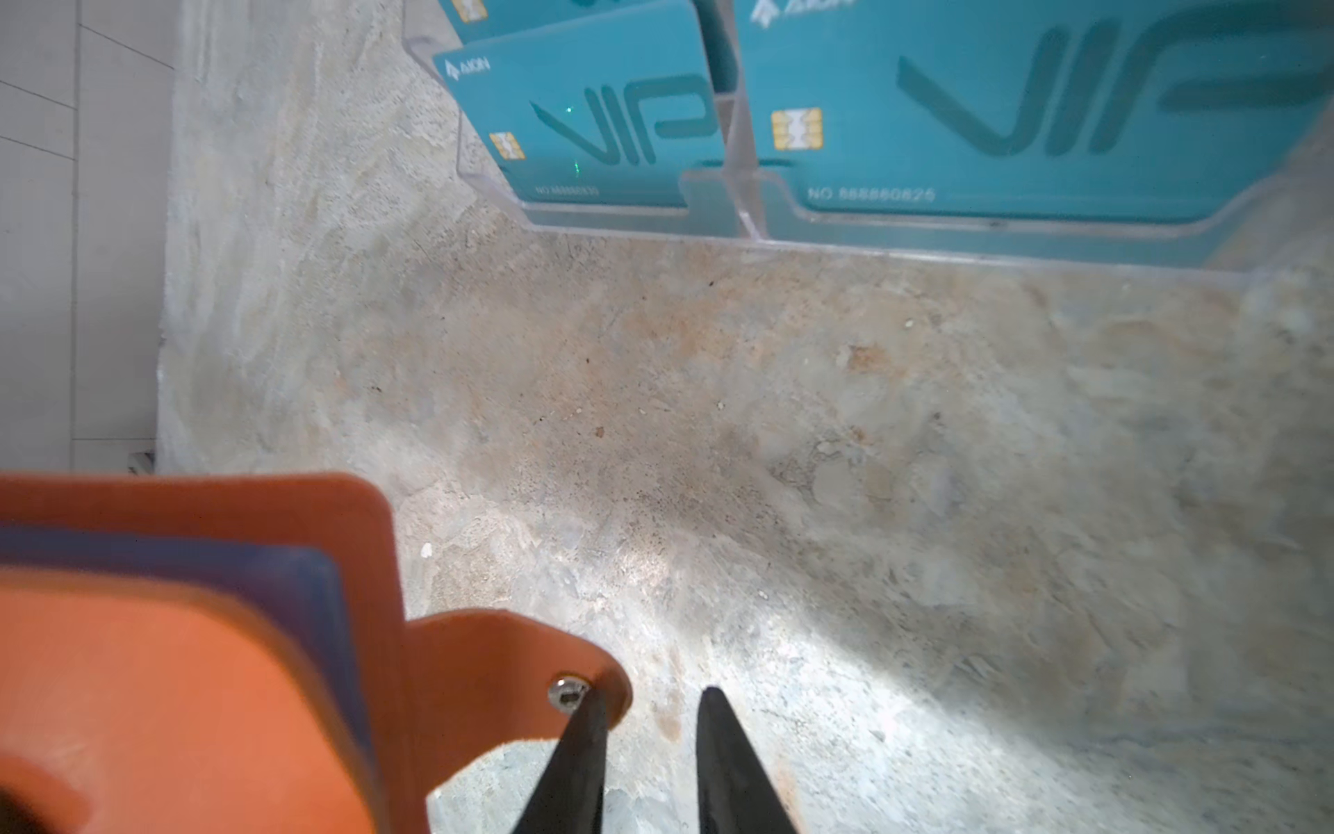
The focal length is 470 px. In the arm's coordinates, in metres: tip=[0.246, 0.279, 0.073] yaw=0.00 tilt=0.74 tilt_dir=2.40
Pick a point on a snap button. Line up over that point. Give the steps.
Snap button: at (565, 690)
Spot straight below the gripper: (746, 626)
Error right in the picture: about -0.009 m
Error up in the picture: about 0.008 m, after correcting for the viewing angle (in raw pixels, the point is below the landing spot)
Picture right, in the arm's axes = (cos(yaw), sin(yaw)) = (cos(0.00), sin(0.00)) = (1.000, 0.000)
Picture up, in the arm's axes = (-sin(yaw), cos(yaw)) = (0.000, 1.000)
Move = error right * picture right + error up * picture up = -0.009 * (1.000, 0.000) + 0.008 * (0.000, 1.000) = (-0.009, 0.008) m
New position = tip + move = (0.246, 0.279) + (-0.009, 0.008) = (0.237, 0.287) m
Distance to move = sqrt((-0.009)^2 + 0.008^2) = 0.012 m
Lined up before the move (within 0.02 m)? 0.012 < 0.02, so yes
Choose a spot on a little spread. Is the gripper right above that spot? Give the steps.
Little spread: at (490, 684)
Spot straight below the gripper: (746, 626)
Error right in the picture: about -0.018 m
Error up in the picture: about 0.011 m, after correcting for the viewing angle (in raw pixels, the point is below the landing spot)
Picture right, in the arm's axes = (cos(yaw), sin(yaw)) = (cos(0.00), sin(0.00)) = (1.000, 0.000)
Picture up, in the arm's axes = (-sin(yaw), cos(yaw)) = (0.000, 1.000)
Move = error right * picture right + error up * picture up = -0.018 * (1.000, 0.000) + 0.011 * (0.000, 1.000) = (-0.018, 0.011) m
New position = tip + move = (0.246, 0.279) + (-0.018, 0.011) = (0.228, 0.290) m
Distance to move = sqrt((-0.018)^2 + 0.011^2) = 0.021 m
Lined up (within 0.02 m)? 0.021 >= 0.02, so no
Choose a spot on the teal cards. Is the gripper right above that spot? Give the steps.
Teal cards: at (1011, 108)
Spot straight below the gripper: (746, 626)
Error right in the picture: about 0.063 m
Error up in the picture: about 0.106 m
Picture right, in the arm's axes = (cos(yaw), sin(yaw)) = (cos(0.00), sin(0.00)) = (1.000, 0.000)
Picture up, in the arm's axes = (-sin(yaw), cos(yaw)) = (0.000, 1.000)
Move = error right * picture right + error up * picture up = 0.063 * (1.000, 0.000) + 0.106 * (0.000, 1.000) = (0.063, 0.106) m
New position = tip + move = (0.246, 0.279) + (0.063, 0.106) = (0.309, 0.385) m
Distance to move = sqrt(0.063^2 + 0.106^2) = 0.123 m
Lined up (within 0.02 m)? 0.123 >= 0.02, so no
